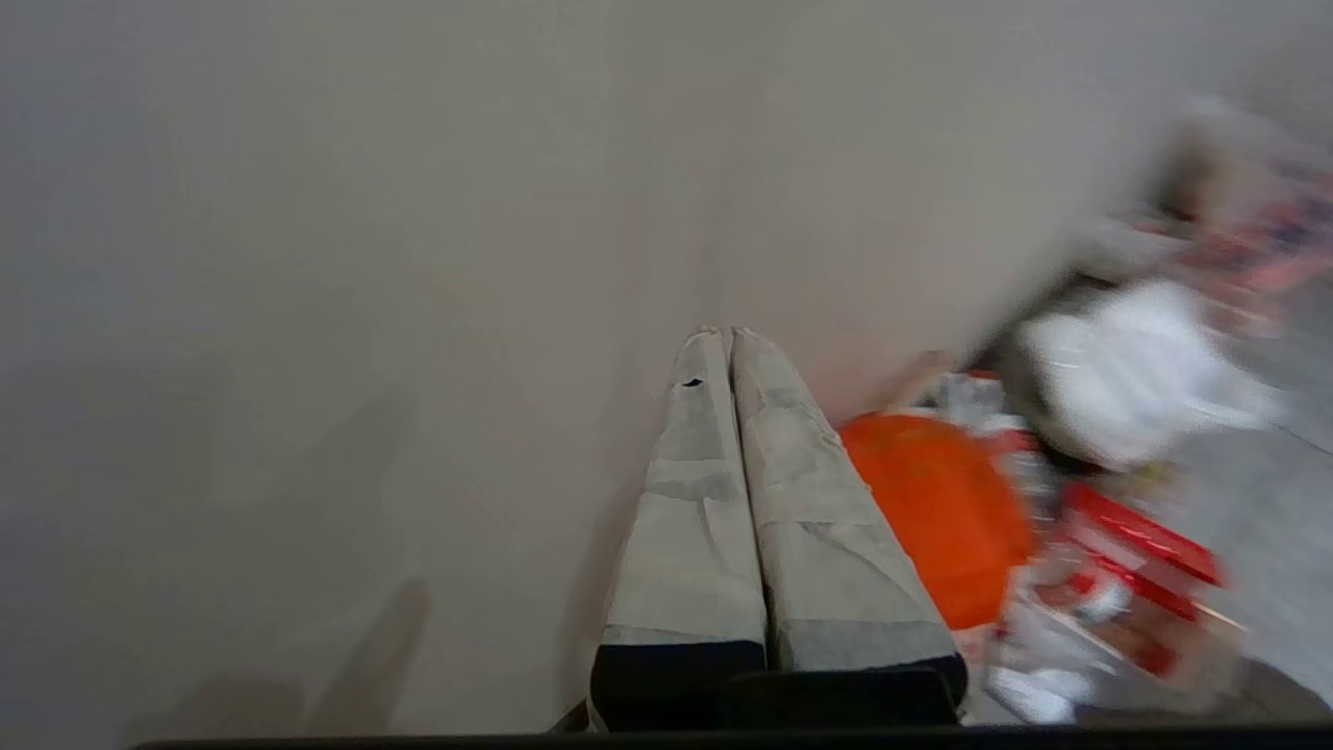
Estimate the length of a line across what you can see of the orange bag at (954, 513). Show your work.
Actual size ≈ 17.2 cm
Endpoints: (897, 415), (1004, 599)
Size in the image = √((1004 - 897)² + (599 - 415)²) = 213 px
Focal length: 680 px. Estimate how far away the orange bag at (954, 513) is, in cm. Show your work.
Distance = focal length · actual size / size in the image = 680 · 17.2 / 213 = 54.9 cm
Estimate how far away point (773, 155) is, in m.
0.36
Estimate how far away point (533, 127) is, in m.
0.26
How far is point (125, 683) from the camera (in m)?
0.29
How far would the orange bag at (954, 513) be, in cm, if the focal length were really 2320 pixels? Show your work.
Distance = focal length · actual size / size in the image = 2320 · 17.2 / 213 = 187.3 cm
